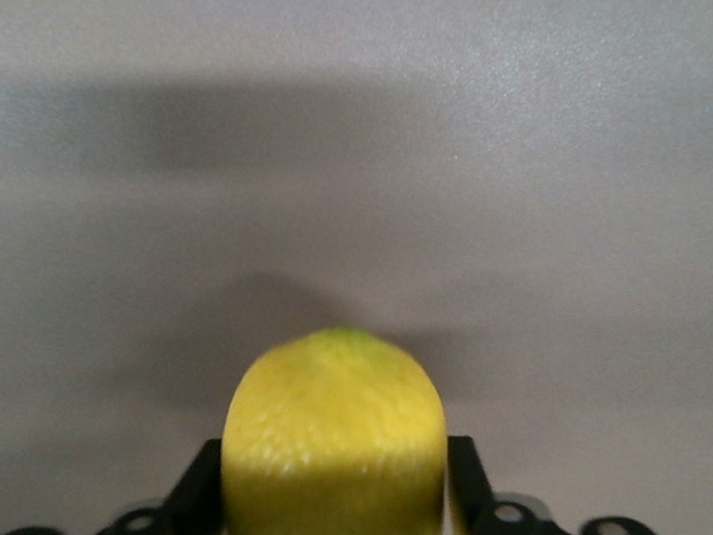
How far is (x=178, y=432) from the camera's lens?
8.38 inches

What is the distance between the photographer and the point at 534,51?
0.171 metres

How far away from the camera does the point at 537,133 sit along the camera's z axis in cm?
17.8

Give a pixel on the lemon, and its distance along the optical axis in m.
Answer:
(333, 453), 0.125 m

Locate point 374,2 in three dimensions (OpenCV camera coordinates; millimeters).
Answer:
(6, -82, 168)

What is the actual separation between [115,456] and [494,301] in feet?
0.518

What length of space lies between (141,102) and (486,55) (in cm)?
11.2

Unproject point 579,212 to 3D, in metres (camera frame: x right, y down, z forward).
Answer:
(0.077, -0.019, 0.186)

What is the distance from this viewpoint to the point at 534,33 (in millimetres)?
169

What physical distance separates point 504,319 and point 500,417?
0.040 metres

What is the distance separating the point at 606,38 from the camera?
169 mm

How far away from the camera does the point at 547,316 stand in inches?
7.75

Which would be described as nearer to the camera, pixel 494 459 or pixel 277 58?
pixel 277 58

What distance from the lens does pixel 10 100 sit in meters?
0.178

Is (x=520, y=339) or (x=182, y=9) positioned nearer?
(x=182, y=9)

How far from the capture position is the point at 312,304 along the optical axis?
0.196m

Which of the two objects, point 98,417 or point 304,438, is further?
point 98,417

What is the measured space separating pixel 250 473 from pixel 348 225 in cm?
8.9
